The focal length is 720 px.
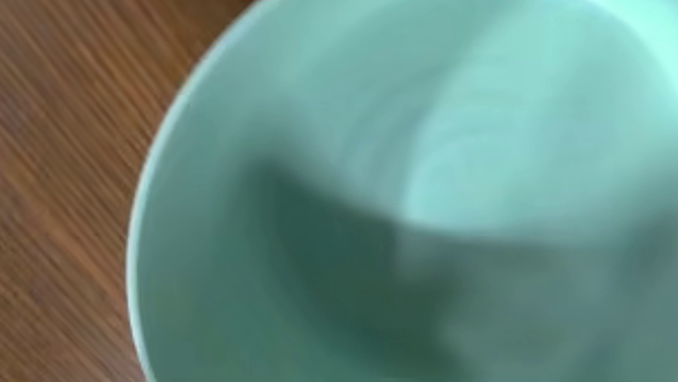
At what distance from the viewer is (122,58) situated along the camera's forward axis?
0.467 feet

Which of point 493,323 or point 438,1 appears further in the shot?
point 493,323

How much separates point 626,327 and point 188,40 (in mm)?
112

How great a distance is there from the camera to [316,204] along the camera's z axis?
0.152 m

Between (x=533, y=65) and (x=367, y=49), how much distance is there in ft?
0.108

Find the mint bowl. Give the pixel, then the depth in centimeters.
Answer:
[531, 210], 15.4 centimeters

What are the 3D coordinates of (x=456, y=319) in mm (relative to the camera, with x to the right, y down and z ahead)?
(27, 29, 163)

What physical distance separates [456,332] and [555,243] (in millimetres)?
30

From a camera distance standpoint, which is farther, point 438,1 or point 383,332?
point 383,332

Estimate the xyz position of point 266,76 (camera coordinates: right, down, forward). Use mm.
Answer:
(-14, -21, 136)

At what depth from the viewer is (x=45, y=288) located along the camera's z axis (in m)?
0.162

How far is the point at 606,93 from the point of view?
14.4cm

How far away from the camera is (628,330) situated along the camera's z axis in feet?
0.519

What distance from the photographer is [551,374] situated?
0.539 feet

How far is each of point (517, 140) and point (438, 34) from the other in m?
0.028

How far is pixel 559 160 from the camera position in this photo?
150 mm

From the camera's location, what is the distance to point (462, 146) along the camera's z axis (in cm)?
14.9
